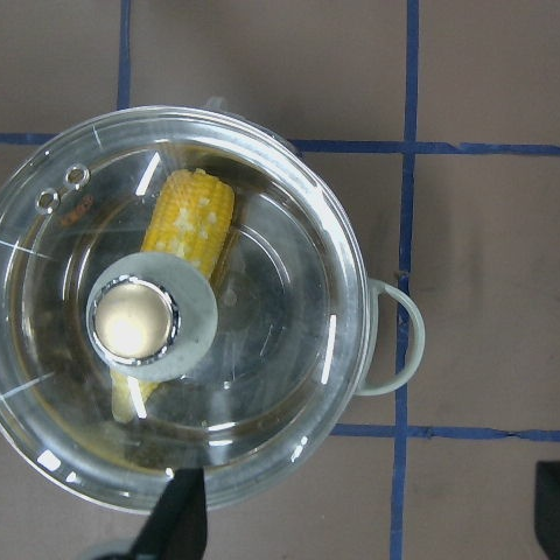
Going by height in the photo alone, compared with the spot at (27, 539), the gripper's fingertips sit higher.
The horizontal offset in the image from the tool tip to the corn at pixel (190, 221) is 10.3 centimeters to the left.
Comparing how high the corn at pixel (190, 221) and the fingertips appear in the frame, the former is higher.
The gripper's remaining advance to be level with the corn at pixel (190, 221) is 20.2 centimeters.
